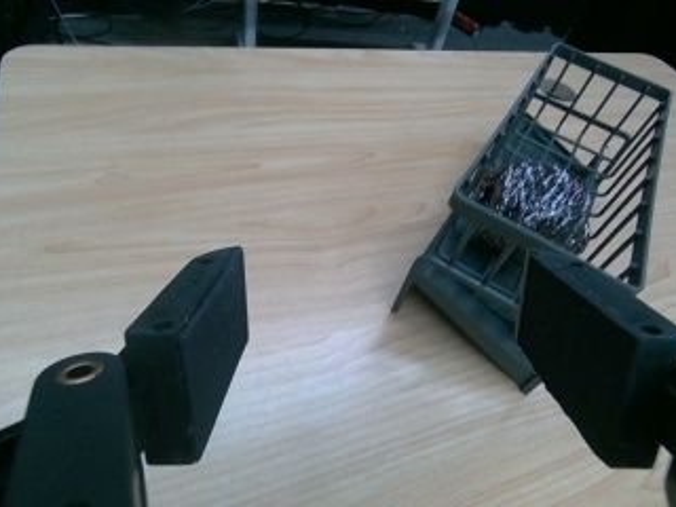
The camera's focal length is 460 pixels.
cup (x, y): cup not found
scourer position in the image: 535,197
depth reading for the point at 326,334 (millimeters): 270
